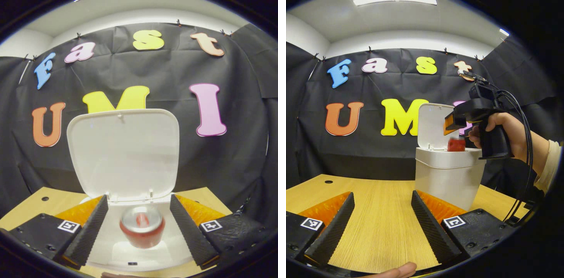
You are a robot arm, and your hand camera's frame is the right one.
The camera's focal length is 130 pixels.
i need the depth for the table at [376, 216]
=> Maybe 0.309 m.
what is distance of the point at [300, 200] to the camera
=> It's about 0.220 m away.
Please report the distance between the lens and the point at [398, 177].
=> I'd say 0.714 m.
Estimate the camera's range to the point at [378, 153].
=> Approximately 0.697 m.
